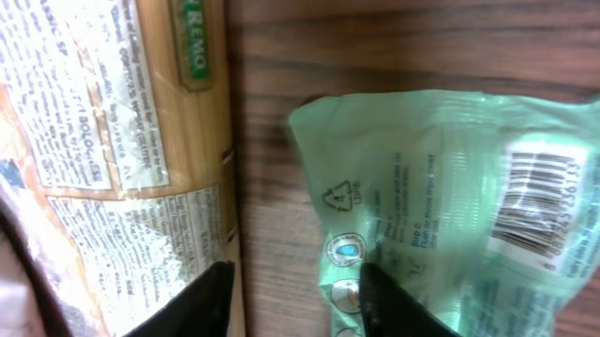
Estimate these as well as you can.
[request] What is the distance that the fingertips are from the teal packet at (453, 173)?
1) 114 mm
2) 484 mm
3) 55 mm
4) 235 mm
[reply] 3
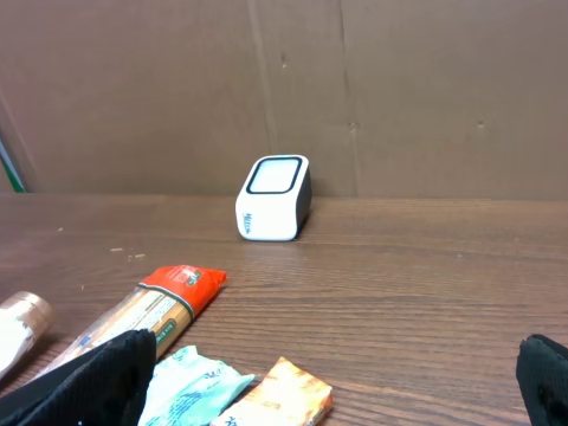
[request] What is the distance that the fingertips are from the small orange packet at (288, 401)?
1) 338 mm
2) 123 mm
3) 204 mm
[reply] 3
